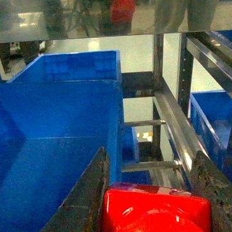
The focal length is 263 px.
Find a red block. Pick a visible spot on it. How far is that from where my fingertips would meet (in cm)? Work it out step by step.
Where the fingertips would meet: pixel (151, 141), depth ≈ 10.1 cm
Red block: pixel (152, 215), depth ≈ 7.0 cm
Ahead = object depth − fingertip depth = 7.0 − 10.1 = -3.1 cm
Right of the fingertips ≈ -0.2 cm
Down from the fingertips ≈ 1.3 cm
Straight-line distance = √(ahead² + right² + down²) = √((-3.1)² + (-0.2)² + 1.3²) = 3.4 cm
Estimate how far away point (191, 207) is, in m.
0.074
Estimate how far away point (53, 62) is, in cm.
102.1
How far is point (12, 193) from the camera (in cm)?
52.8
